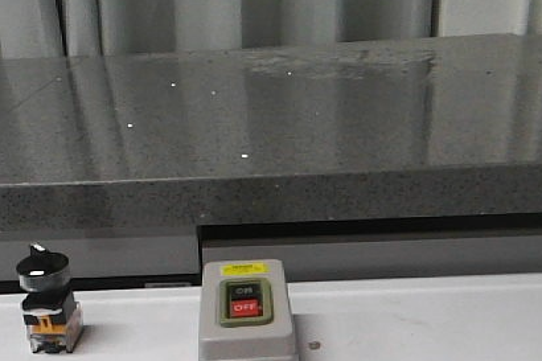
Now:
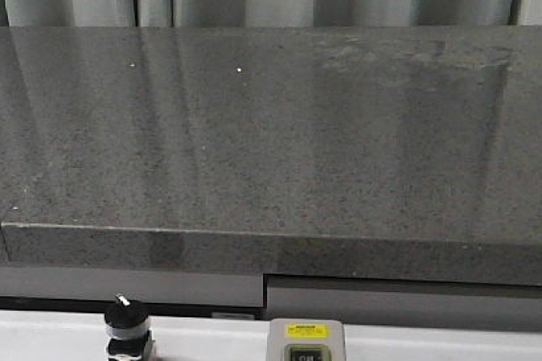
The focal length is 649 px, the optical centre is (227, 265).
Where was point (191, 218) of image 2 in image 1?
[113, 172]
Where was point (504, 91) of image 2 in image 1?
[429, 75]
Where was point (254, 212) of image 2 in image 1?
[182, 164]
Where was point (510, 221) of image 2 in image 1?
[446, 153]
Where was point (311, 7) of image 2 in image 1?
[238, 31]
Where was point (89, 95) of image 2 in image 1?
[11, 99]
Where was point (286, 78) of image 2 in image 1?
[215, 79]
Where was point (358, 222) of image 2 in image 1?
[292, 164]
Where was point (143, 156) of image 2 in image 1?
[65, 134]
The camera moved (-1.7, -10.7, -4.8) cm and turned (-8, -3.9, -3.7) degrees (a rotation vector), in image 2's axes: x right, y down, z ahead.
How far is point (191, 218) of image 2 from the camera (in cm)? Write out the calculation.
Match in image 1: (113, 172)
Lens distortion: small
Corrected for the turn = (113, 172) rotated by (8, 3.9, 3.7) degrees = (165, 72)
Disparity in y = 72 - 218 = -146 px
Pixels from centre = 72 - 265 = -193 px
Depth = (focal length · move down - pixels from centre · move ahead) / disparity = (649 · (-10.7) - (-193) · (-4.8)) / (-146) = (-6944.3 - 926.4) / (-146) = -7870.7 / (-146) = 53.9 cm
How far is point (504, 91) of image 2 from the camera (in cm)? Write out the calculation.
Match in image 1: (429, 75)
Lens distortion: small
Corrected for the turn = (429, 75) rotated by (8, 3.9, 3.7) degrees = (507, -18)
Disparity in y = -18 - 91 = -109 px
Pixels from centre = -18 - 265 = -283 px
Depth = (focal length · move down - pixels from centre · move ahead) / disparity = (649 · (-10.7) - (-283) · (-4.8)) / (-109) = (-6944.3 - 1358.4) / (-109) = -8302.7 / (-109) = 76.2 cm
